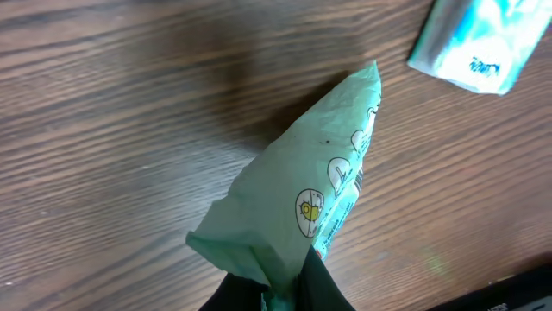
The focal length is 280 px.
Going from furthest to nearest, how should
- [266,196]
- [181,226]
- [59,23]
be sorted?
[181,226], [59,23], [266,196]

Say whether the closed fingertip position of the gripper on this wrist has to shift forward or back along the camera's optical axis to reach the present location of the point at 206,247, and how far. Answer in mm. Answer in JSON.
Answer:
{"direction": "back", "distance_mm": 20}

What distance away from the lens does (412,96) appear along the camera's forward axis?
0.167m

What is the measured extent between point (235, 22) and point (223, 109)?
4.2cm

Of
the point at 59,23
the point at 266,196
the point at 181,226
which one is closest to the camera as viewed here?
the point at 266,196

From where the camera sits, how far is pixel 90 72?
12.4 cm

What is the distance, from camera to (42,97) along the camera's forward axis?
0.124 meters

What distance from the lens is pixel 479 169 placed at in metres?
0.209

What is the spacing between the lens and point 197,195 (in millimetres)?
165

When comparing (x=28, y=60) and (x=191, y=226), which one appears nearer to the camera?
(x=28, y=60)

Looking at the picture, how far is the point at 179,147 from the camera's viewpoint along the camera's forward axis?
0.491 ft

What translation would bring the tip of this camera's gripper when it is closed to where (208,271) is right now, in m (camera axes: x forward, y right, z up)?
(0.100, -0.047, -0.047)

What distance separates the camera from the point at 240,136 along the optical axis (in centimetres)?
15.4

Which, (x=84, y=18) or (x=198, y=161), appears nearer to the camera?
(x=84, y=18)

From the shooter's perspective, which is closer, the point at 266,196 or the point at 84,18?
the point at 266,196

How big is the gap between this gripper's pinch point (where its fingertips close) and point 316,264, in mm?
24

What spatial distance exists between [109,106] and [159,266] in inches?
4.28

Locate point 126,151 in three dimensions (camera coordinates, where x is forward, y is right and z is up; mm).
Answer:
(144, -78, 2)

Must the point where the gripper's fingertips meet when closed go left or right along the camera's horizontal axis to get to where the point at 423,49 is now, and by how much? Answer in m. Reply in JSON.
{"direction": "right", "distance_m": 0.078}

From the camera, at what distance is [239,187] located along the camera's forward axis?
8.4cm

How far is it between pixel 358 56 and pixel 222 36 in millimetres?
71

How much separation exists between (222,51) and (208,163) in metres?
0.061

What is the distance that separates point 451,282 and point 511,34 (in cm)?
23.8

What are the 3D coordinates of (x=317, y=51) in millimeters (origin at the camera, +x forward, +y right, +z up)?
(143, 21, 53)

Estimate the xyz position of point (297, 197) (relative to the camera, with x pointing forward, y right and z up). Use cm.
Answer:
(8.2, 0.6, -1.2)

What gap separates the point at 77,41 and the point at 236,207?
4.11 inches

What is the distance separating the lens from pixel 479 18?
0.126 meters
